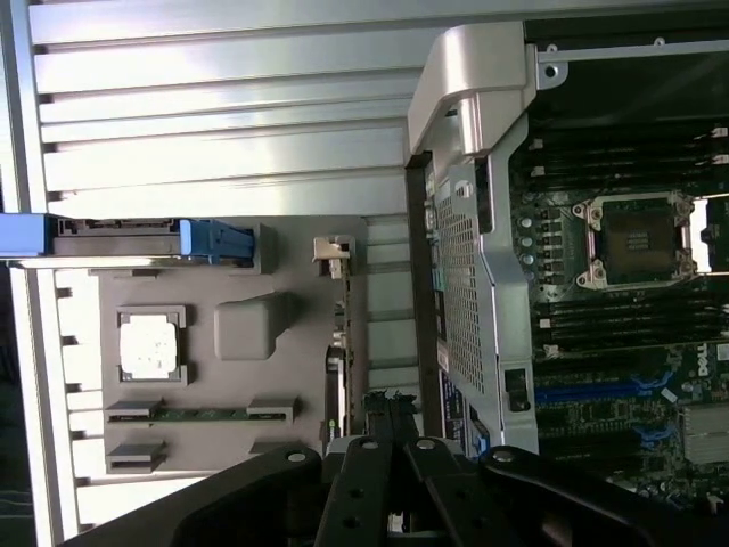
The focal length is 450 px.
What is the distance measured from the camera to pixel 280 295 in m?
0.333

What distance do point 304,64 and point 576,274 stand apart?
0.277 m

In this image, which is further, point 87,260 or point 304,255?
point 304,255

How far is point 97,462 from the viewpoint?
1.232ft

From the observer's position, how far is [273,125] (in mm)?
368

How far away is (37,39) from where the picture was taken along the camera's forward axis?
36.5 centimetres

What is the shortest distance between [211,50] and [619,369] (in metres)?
0.420

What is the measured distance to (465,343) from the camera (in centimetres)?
26.4

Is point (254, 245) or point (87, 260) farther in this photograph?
point (254, 245)

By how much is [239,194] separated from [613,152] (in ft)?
0.986

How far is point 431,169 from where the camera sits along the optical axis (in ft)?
1.080

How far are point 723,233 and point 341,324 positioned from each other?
1.039ft

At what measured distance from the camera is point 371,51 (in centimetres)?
36.4

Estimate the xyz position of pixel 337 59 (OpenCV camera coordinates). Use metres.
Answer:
(-0.021, -0.179, 0.365)

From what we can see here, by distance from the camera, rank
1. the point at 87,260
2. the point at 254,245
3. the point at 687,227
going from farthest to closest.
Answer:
the point at 687,227 → the point at 254,245 → the point at 87,260

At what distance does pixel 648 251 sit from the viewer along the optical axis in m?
0.352

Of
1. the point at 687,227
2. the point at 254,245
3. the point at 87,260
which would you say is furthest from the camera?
the point at 687,227

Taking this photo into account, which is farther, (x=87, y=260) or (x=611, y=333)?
(x=611, y=333)

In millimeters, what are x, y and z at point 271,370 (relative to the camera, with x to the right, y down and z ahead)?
(-75, 75, 366)

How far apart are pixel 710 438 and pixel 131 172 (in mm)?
517

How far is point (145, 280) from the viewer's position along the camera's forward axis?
1.187 feet

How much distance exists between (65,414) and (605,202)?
475mm

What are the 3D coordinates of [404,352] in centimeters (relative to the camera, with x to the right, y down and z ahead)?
(3.5, 6.1, 37.5)
